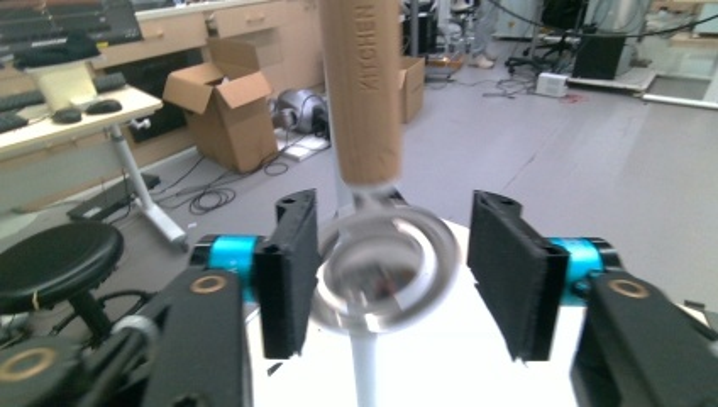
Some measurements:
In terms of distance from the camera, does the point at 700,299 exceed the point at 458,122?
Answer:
No.
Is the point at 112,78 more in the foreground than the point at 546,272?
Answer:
No.
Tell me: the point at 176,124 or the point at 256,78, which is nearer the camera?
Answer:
point at 256,78
